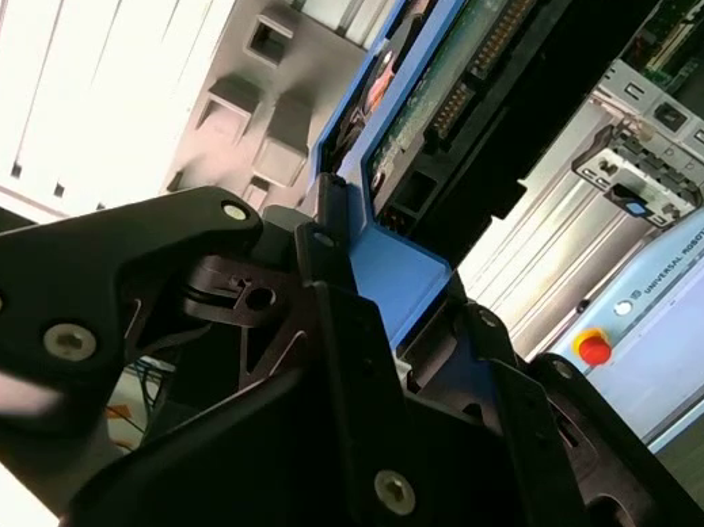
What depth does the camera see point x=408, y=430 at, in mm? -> Point x=408, y=430 sits 77 mm from the camera.
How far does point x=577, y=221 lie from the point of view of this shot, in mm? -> The distance between the lens and point x=577, y=221 is 528 mm.
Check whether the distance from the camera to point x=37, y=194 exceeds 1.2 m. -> no
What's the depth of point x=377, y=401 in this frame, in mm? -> The z-distance from the camera to point x=377, y=401 is 79 mm.
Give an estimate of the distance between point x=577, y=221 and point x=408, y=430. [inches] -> From point x=577, y=221 to point x=408, y=430 it is 19.8 in.
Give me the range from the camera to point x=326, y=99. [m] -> The range from the camera to point x=326, y=99 is 0.452 m.
